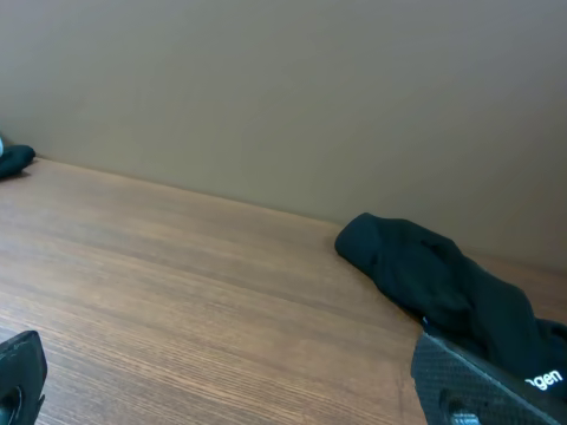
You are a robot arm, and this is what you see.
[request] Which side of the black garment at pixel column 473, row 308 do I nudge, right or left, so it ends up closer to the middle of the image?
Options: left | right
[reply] right
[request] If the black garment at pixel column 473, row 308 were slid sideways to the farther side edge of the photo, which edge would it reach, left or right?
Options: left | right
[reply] left
